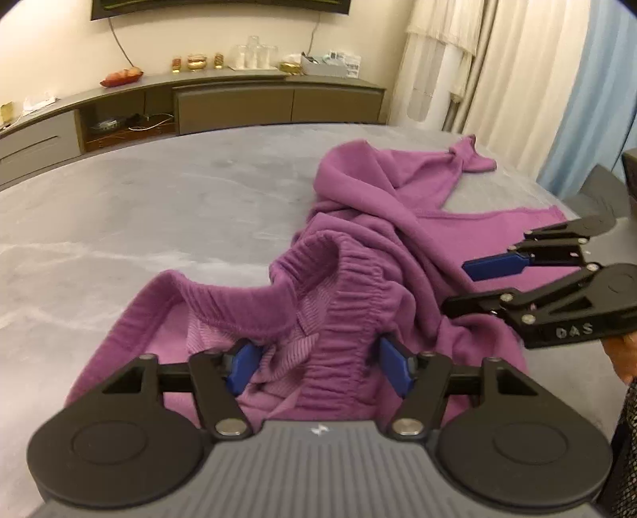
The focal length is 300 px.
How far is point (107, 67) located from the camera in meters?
0.95

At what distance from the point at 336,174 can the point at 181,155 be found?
0.27 m

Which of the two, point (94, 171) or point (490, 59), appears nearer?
point (94, 171)

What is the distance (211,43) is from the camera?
1152mm

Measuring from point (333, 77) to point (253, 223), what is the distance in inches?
63.94

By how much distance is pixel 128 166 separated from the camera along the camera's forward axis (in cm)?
33.9

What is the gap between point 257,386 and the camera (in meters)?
0.15

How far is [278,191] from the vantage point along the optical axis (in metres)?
0.32

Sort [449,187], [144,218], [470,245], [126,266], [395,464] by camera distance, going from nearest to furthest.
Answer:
[395,464] → [126,266] → [144,218] → [470,245] → [449,187]

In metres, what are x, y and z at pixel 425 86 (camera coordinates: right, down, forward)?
(0.655, -1.155, 1.500)

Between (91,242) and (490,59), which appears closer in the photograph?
(91,242)

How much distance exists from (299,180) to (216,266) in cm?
17.4

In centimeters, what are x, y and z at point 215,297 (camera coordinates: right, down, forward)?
(-5.4, 1.2, 14.8)

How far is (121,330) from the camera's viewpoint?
0.501 feet

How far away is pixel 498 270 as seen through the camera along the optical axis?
0.21 m

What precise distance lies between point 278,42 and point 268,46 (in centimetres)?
14.4

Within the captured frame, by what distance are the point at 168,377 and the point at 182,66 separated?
5.579 ft

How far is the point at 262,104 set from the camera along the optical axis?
4.010ft

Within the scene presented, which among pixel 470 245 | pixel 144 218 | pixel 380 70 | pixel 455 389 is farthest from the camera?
pixel 380 70

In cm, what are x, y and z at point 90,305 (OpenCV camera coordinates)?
(-17.7, 2.5, 17.8)

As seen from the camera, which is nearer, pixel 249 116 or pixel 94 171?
pixel 94 171

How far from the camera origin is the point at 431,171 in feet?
1.37

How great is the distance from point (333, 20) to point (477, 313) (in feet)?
6.29
